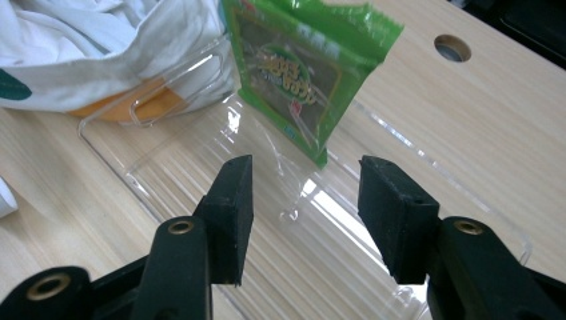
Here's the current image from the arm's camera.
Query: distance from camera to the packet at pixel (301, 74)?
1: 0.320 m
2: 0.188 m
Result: 2
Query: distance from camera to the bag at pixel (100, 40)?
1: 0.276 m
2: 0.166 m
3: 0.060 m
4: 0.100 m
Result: 1
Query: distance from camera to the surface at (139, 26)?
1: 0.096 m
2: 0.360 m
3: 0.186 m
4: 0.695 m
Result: 3
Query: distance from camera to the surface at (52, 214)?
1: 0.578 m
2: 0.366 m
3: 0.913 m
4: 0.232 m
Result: 4
